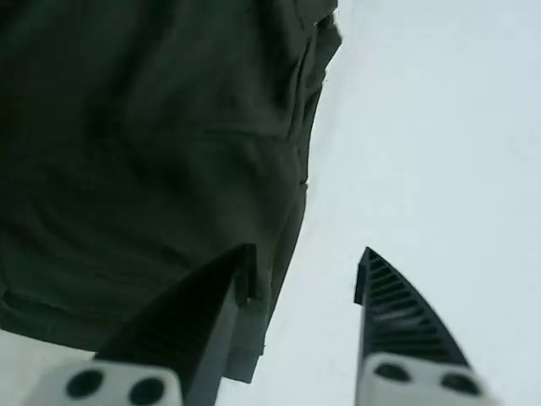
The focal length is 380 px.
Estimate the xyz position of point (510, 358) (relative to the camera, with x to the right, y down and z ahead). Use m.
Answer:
(0.144, 0.096, 0.236)

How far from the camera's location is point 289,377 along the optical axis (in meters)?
0.193

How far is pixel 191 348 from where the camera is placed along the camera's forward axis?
0.085m

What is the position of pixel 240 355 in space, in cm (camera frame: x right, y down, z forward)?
(-1.8, 7.1, 17.8)

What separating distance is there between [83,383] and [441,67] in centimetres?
22.7

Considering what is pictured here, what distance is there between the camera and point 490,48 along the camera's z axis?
0.232 m

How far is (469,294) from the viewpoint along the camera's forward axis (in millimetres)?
226

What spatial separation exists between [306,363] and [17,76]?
182 millimetres

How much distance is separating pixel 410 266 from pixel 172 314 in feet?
0.507

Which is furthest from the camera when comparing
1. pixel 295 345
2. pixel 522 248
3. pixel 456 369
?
pixel 522 248

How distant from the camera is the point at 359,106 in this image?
0.204 meters

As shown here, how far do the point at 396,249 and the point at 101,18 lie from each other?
18.0cm

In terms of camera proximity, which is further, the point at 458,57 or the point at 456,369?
the point at 458,57

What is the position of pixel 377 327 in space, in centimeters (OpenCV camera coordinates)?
(2.3, 2.9, 9.0)

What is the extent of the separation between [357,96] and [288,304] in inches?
4.51

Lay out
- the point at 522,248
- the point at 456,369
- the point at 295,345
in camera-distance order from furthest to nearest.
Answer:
the point at 522,248 → the point at 295,345 → the point at 456,369

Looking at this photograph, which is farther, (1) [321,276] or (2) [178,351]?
(1) [321,276]

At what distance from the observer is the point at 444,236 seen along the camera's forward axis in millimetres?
220

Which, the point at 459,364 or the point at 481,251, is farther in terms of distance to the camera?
the point at 481,251

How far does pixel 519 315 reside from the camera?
0.781 ft

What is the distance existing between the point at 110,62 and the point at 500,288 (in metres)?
0.245

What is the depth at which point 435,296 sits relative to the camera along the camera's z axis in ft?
0.719

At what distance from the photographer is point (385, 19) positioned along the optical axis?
209 millimetres
